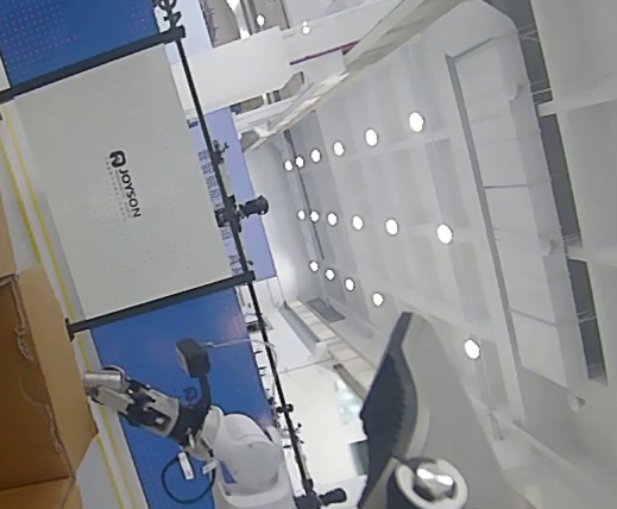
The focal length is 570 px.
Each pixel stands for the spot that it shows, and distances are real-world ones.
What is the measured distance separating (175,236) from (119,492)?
1664 millimetres

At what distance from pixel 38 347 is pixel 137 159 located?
8.920ft

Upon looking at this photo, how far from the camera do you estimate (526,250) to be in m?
6.042

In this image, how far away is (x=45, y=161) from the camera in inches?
118.45

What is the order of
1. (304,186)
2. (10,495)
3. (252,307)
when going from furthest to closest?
1. (304,186)
2. (252,307)
3. (10,495)

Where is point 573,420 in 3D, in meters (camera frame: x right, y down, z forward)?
(2.451, 1.580, 6.169)

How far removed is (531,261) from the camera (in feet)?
19.782

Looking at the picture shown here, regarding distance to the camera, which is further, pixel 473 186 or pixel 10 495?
pixel 473 186

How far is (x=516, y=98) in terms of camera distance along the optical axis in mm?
5647

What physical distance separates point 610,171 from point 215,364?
12.025 feet

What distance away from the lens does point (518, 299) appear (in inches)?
248.18

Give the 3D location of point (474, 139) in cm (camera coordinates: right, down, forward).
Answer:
(152.7, -108.1, 620.7)

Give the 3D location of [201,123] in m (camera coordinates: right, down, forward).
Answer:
(-0.569, -0.726, 3.165)

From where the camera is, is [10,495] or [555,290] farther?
[555,290]

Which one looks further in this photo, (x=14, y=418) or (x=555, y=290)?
(x=555, y=290)

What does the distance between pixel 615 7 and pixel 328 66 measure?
2.659m

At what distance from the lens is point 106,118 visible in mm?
3043

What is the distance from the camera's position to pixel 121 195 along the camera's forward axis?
3.102 metres

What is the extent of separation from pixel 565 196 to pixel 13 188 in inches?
187.14

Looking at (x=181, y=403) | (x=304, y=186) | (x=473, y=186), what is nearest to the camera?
(x=181, y=403)

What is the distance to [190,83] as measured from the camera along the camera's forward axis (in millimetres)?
3109

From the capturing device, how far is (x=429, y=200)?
22.790ft

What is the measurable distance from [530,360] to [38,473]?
6314mm
